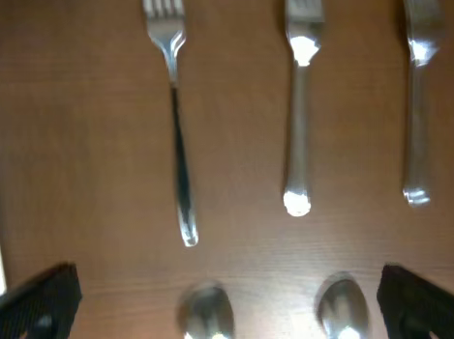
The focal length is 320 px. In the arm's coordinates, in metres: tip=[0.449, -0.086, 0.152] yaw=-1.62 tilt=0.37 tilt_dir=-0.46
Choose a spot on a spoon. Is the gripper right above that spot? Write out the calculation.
Spoon: pixel (205, 316)
Spot straight below the gripper: (196, 190)
Error right in the picture ≈ 0.006 m
Error up in the picture ≈ -0.107 m
Picture right, in the arm's axes = (cos(yaw), sin(yaw)) = (cos(-1.62), sin(-1.62)) = (-0.049, -0.999)
Picture up, in the arm's axes = (-sin(yaw), cos(yaw)) = (0.999, -0.049)
Move = error right × picture right + error up × picture up = 0.006 × (-0.049, -0.999) + (-0.107) × (0.999, -0.049) = (-0.107, -0.001) m
Goal = tip + move = (0.449, -0.086) + (-0.107, -0.001) = (0.342, -0.087) m
Distance to move = √((-0.107)² + (-0.001)²) = 0.107 m
Lined up (within 0.02 m)? 0.107 ≥ 0.02, so no
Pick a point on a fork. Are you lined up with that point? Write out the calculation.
Fork: pixel (166, 41)
Spot straight below the gripper: (196, 190)
Error right in the picture ≈ -0.022 m
Error up in the picture ≈ 0.112 m
Picture right, in the arm's axes = (cos(yaw), sin(yaw)) = (cos(-1.62), sin(-1.62)) = (-0.049, -0.999)
Picture up, in the arm's axes = (-sin(yaw), cos(yaw)) = (0.999, -0.049)
Move = error right × picture right + error up × picture up = -0.022 × (-0.049, -0.999) + 0.112 × (0.999, -0.049) = (0.113, 0.016) m
Goal = tip + move = (0.449, -0.086) + (0.113, 0.016) = (0.562, -0.070) m
Distance to move = √(0.113² + 0.016²) = 0.114 m
Lined up (within 0.02 m)? 0.114 ≥ 0.02, so no
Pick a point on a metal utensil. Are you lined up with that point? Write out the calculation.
Metal utensil: pixel (343, 309)
Spot straight below the gripper: (196, 190)
Error right in the picture ≈ 0.126 m
Error up in the picture ≈ -0.108 m
Picture right, in the arm's axes = (cos(yaw), sin(yaw)) = (cos(-1.62), sin(-1.62)) = (-0.049, -0.999)
Picture up, in the arm's axes = (-sin(yaw), cos(yaw)) = (0.999, -0.049)
Move = error right × picture right + error up × picture up = 0.126 × (-0.049, -0.999) + (-0.108) × (0.999, -0.049) = (-0.114, -0.121) m
Goal = tip + move = (0.449, -0.086) + (-0.114, -0.121) = (0.335, -0.207) m
Distance to move = √((-0.114)² + (-0.121)²) = 0.166 m
Lined up (within 0.02 m)? 0.166 ≥ 0.02, so no
